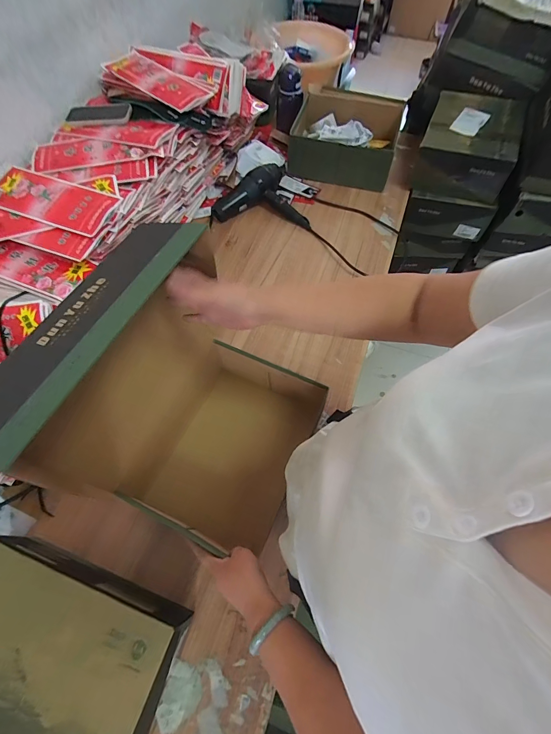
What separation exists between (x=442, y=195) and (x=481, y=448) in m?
1.078

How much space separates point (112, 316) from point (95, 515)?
0.442m

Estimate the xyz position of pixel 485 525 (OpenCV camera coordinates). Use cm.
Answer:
(10.8, 8.1, 16.7)

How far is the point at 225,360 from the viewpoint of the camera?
70.3 cm

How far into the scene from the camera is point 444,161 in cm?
93.9

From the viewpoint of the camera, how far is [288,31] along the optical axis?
1390 millimetres

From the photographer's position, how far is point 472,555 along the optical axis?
167 millimetres

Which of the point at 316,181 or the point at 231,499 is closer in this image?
the point at 231,499

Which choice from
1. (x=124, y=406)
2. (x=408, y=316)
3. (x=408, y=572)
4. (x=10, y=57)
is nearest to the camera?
(x=408, y=572)

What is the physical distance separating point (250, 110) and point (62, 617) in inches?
53.25

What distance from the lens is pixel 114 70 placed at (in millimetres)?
862

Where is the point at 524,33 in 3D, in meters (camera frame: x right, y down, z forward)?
(0.686, -0.922, 0.899)

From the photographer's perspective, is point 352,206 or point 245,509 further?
point 352,206

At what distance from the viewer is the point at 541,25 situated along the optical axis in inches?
34.87

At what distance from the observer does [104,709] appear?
39.3 cm

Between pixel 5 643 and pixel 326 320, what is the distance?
0.594m

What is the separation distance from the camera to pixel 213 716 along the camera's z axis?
489 millimetres

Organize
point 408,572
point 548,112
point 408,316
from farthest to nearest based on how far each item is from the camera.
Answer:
point 548,112 → point 408,316 → point 408,572

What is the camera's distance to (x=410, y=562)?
190mm

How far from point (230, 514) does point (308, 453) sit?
0.924 ft

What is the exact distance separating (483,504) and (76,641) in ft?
1.755

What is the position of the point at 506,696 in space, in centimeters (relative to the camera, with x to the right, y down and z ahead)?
(9.6, 13.8, 13.6)

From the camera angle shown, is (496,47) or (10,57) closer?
(10,57)
